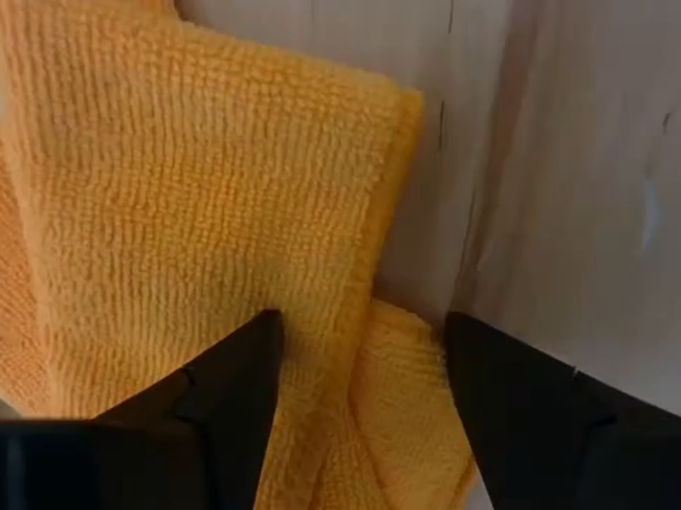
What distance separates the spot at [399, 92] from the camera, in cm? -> 8.9
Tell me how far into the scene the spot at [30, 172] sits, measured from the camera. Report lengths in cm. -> 9.7
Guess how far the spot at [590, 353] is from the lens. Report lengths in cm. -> 10.5
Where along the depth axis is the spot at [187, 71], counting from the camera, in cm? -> 8.9
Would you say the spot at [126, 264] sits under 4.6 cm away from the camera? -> No
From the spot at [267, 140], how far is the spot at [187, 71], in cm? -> 2.0
